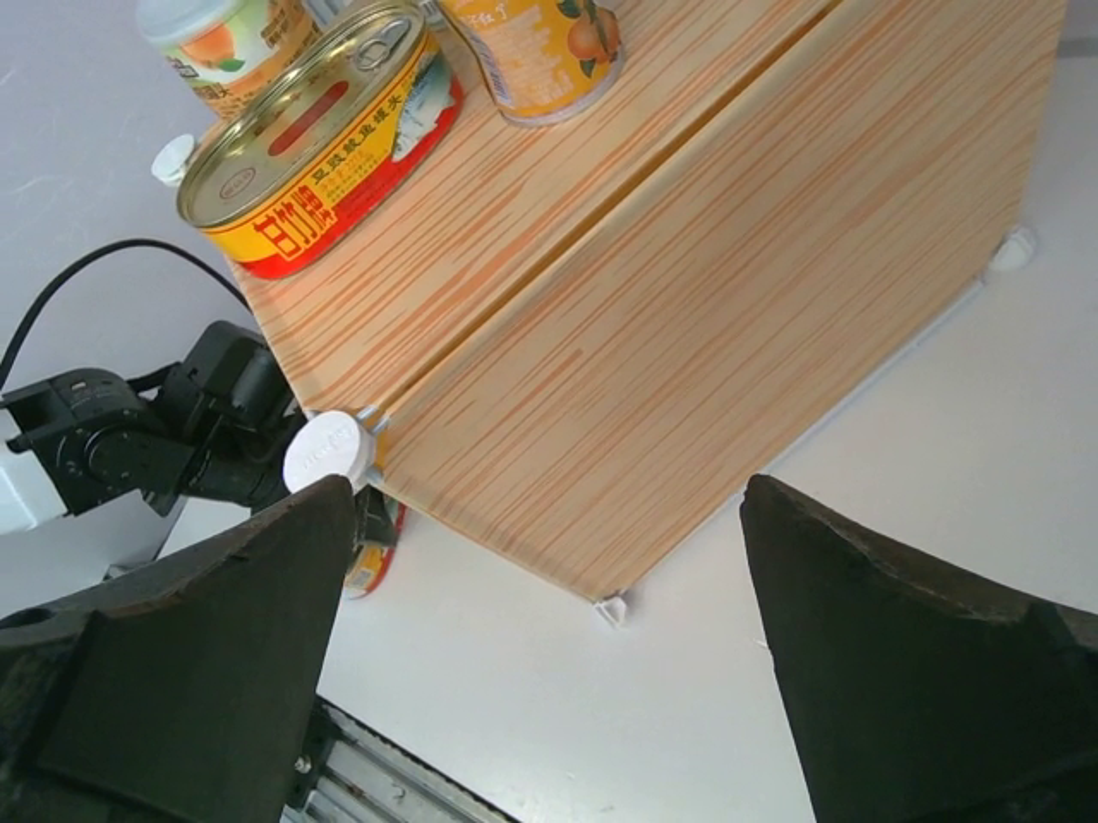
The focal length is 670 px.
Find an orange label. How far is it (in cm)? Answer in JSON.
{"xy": [546, 52], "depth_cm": 27.0}
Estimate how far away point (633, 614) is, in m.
0.504
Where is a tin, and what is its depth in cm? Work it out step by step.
Position in the image: (337, 132)
Edge pixels: (219, 245), (435, 40)
Apparent size = sqrt((435 - 219)^2 + (245 - 40)^2) = 298 px
Actual size: about 13.7 cm
Distance from the camera = focal length * actual size / apparent size = 670 * 13.7 / 298 = 30.8 cm
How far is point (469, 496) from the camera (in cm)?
31.9
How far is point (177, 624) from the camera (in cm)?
7.8
